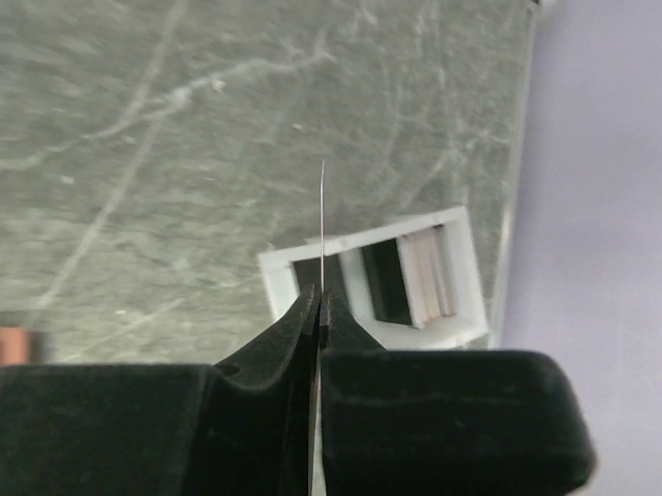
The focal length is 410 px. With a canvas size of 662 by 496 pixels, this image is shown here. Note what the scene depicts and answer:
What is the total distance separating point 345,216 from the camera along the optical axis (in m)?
0.40

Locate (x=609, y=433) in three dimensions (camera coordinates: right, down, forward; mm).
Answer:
(268, 186, 398)

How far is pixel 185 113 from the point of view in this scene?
13.29 inches

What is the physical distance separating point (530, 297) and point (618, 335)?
11.1cm

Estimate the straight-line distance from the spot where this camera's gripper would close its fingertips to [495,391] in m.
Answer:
0.12

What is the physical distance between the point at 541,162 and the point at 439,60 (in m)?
0.19

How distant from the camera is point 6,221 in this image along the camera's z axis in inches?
11.36

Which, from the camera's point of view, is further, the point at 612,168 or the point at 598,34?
the point at 598,34

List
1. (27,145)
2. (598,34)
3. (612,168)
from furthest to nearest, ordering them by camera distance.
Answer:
1. (598,34)
2. (612,168)
3. (27,145)

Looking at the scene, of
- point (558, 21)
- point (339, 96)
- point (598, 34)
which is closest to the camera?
point (339, 96)

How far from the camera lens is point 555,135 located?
499 millimetres

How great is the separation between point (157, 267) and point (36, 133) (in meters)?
0.13

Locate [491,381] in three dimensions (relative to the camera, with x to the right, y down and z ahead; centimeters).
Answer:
(1.2, 1.1, 3.3)

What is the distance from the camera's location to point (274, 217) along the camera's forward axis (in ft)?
1.21

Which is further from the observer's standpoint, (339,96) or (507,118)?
(507,118)

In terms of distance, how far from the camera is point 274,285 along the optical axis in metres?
0.33

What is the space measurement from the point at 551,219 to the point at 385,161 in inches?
9.02

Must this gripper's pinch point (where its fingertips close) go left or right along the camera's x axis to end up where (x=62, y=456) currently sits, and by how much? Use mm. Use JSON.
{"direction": "left", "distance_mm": 17}

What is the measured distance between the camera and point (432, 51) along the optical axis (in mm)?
440

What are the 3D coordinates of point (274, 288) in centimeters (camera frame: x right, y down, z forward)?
(-5.2, 3.6, 33.3)

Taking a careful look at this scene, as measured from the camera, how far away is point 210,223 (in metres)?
0.35

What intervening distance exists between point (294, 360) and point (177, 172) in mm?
295

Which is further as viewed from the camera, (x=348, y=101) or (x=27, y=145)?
(x=348, y=101)

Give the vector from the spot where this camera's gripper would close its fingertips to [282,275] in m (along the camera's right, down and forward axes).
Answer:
(-0.042, 0.008, 0.182)

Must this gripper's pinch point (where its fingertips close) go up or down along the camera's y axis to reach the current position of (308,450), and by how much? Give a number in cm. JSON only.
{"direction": "down", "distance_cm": 2.0}

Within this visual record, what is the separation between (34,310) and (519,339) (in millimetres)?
503

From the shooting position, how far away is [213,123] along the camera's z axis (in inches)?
13.66
